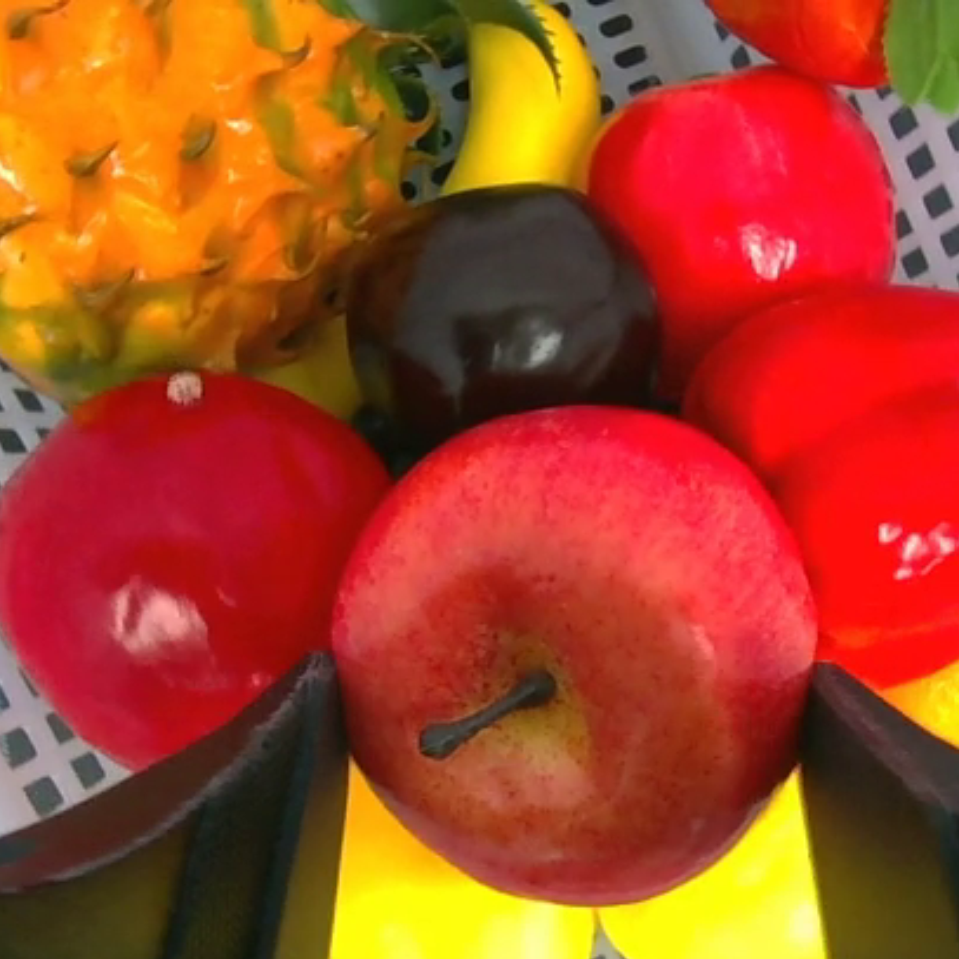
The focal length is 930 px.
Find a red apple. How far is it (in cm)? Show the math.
Pixel: (578, 611)
Edge pixels: (527, 894), (613, 409)
Size in the image = sqrt((613 - 527)^2 + (894 - 409)^2) = 493 px
Actual size ≈ 7.0 cm
Distance from the camera = focal length * actual size / size in the image = 930 * 7.0 / 493 = 13.2 cm
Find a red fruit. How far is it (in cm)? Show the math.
Pixel: (173, 536)
Edge pixels: (23, 664), (339, 422)
Size in the image = sqrt((339 - 23)^2 + (664 - 422)^2) = 398 px
Actual size ≈ 6.9 cm
Distance from the camera = focal length * actual size / size in the image = 930 * 6.9 / 398 = 16.1 cm
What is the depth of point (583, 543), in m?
0.121
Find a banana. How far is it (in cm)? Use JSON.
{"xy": [531, 128], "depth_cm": 22.6}
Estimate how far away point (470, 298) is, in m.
0.171
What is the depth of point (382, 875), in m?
0.197
